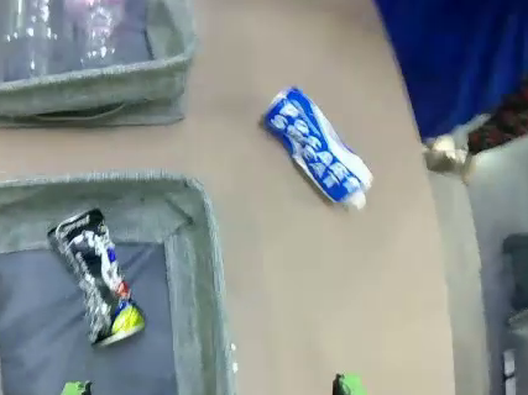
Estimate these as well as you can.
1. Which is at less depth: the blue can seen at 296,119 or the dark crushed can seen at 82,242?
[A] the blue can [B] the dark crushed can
[B]
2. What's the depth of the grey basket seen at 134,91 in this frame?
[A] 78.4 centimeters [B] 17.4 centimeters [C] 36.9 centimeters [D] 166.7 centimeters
[C]
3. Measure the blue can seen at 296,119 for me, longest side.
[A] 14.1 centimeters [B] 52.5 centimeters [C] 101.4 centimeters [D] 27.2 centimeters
[A]
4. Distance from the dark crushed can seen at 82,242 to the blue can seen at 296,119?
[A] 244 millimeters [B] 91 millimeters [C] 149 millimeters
[A]
